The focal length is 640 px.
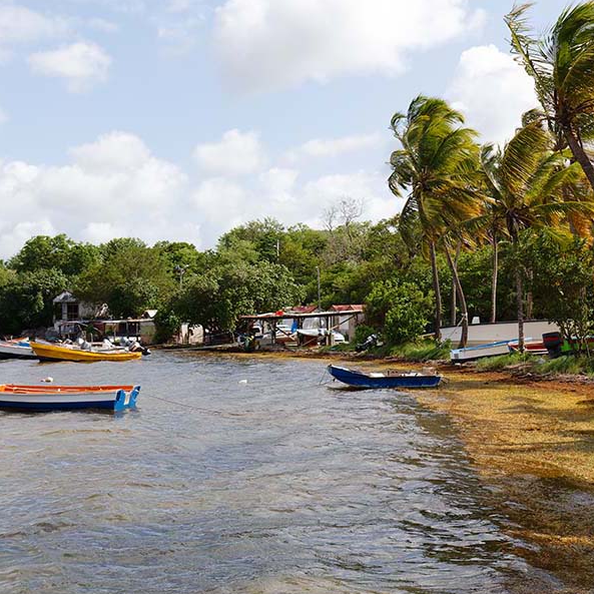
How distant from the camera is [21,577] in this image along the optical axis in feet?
25.5

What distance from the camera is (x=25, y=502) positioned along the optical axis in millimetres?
10837

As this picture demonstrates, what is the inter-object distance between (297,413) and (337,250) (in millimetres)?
47411

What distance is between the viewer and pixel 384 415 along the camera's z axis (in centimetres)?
1792

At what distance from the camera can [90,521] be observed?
9.77 meters

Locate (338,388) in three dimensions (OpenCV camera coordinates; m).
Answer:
(1.54, 3.42, 24.00)

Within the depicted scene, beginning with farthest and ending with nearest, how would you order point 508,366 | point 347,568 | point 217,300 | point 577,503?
point 217,300 > point 508,366 > point 577,503 > point 347,568

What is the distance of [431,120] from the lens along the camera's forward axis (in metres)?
30.6

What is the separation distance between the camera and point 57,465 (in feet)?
44.2

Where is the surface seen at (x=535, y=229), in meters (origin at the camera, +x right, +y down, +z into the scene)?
(9.45, -2.66, 25.34)

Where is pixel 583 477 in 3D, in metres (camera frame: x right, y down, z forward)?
(4.68, 2.95, 10.45)

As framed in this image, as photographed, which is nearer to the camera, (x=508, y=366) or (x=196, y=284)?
(x=508, y=366)

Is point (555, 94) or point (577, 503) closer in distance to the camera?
point (577, 503)

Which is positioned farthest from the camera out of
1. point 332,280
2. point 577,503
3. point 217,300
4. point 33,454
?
point 332,280

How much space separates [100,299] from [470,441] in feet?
176

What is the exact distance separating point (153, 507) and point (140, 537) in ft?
4.56

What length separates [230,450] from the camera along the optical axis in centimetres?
1438

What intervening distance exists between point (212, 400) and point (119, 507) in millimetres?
12386

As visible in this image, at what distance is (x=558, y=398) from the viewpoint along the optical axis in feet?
58.8

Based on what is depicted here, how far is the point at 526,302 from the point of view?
35490 mm

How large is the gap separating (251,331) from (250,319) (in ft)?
12.8

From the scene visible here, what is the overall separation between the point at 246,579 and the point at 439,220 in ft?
79.7

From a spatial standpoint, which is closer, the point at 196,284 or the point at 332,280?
the point at 196,284
